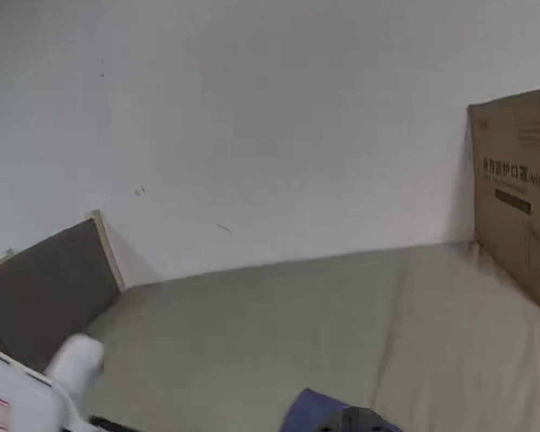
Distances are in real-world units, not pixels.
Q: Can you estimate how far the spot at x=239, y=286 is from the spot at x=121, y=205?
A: 67.2 cm
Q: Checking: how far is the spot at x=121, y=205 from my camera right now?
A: 127.7 cm
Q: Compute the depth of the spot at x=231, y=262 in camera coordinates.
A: 121.2 cm
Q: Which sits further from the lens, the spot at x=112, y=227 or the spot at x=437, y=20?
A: the spot at x=112, y=227
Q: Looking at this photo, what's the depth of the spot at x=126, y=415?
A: 49.5 cm
